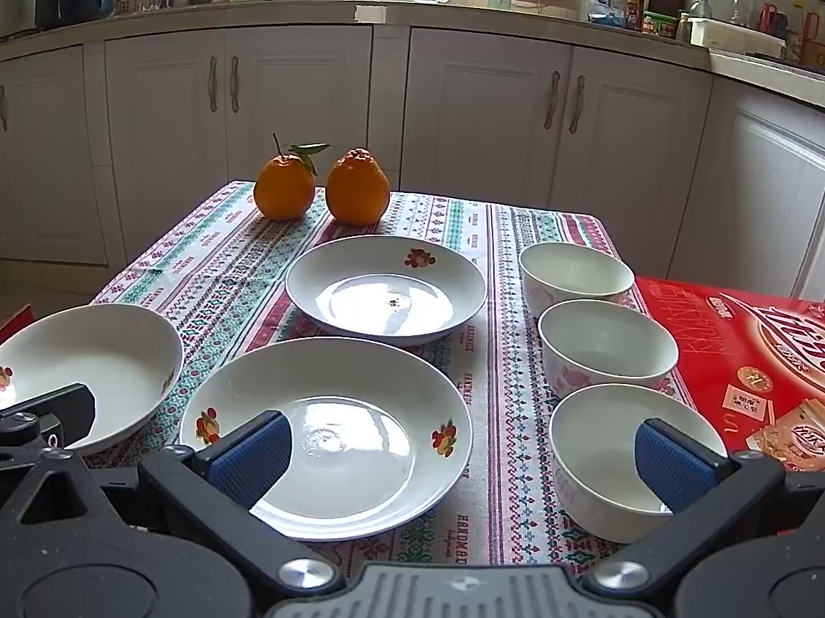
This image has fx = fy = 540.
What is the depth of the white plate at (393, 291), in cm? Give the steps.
Actual span: about 18.2 cm
Opposite edges: (288, 269), (481, 307)
Span in the image = sqrt((481 - 288)^2 + (307 - 269)^2) = 197 px
Distance from the camera = focal length * actual span / span in the image = 540 * 18.2 / 197 = 49.9 cm
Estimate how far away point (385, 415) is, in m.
0.364
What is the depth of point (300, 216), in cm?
67.1
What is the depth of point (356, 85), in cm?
119.4
